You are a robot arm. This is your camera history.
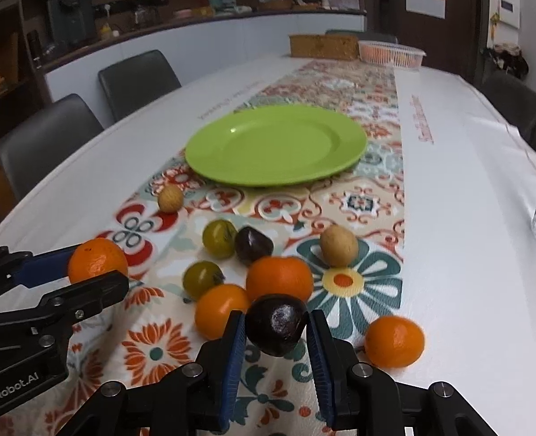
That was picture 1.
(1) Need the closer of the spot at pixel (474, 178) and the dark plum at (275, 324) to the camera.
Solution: dark plum at (275, 324)
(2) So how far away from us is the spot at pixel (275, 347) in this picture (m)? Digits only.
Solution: 0.108
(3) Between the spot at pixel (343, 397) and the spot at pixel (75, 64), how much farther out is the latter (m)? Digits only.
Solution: 0.684
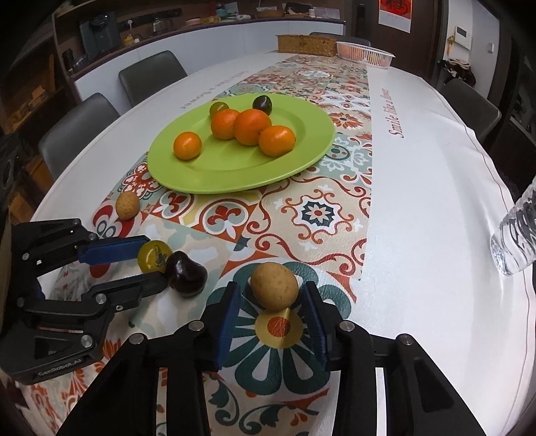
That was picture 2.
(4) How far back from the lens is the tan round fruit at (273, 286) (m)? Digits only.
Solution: 0.106
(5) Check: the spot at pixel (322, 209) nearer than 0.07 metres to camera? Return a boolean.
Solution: false
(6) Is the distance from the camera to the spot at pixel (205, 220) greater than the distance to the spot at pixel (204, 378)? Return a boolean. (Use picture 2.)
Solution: true
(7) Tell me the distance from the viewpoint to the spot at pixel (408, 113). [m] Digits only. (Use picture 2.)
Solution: 0.282
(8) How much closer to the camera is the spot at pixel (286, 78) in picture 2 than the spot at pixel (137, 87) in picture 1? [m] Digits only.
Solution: 0.593
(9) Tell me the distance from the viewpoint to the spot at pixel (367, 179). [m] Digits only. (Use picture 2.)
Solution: 0.182
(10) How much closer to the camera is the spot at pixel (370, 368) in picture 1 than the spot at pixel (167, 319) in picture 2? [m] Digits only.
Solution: 0.052
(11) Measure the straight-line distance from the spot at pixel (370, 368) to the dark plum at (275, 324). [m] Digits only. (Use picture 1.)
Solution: 0.047
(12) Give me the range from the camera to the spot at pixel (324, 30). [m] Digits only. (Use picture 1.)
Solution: 1.585
